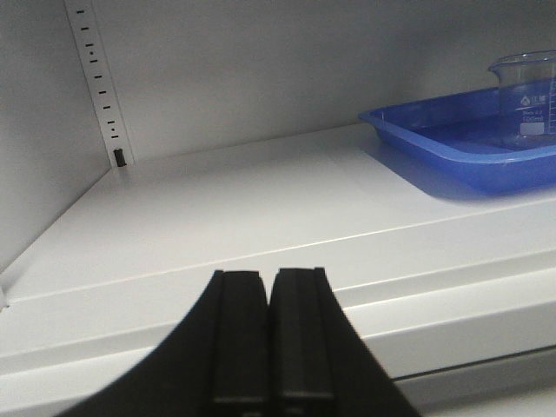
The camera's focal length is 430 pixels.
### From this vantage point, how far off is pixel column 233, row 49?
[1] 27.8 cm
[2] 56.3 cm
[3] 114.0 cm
2

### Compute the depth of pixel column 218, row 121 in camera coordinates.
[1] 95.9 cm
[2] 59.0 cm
2

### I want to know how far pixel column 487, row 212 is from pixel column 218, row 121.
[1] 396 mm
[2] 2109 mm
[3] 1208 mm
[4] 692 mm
1

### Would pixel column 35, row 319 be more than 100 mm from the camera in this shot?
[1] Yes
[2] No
1

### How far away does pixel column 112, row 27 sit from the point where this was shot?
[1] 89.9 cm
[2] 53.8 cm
2

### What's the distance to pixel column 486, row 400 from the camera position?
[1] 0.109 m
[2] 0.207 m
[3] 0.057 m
2

